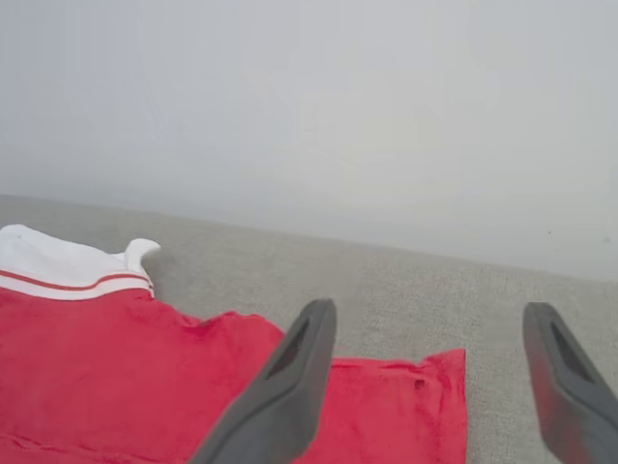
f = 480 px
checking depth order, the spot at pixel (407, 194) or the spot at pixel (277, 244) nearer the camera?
the spot at pixel (277, 244)

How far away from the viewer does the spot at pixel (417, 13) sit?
about 18.1in

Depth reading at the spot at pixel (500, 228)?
about 21.4in

